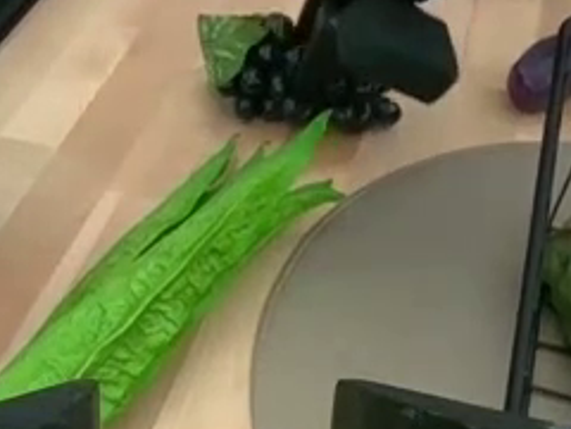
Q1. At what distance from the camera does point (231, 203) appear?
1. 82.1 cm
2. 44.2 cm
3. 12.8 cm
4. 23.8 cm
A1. 2. 44.2 cm

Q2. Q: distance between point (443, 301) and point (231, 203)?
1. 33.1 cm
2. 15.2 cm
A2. 2. 15.2 cm

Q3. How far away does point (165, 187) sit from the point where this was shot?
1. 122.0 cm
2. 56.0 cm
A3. 2. 56.0 cm

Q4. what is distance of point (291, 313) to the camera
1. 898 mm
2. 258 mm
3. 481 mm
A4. 3. 481 mm

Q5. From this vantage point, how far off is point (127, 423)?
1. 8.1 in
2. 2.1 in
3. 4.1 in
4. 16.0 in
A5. 4. 16.0 in

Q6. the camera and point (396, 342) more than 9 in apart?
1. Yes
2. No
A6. 1. Yes

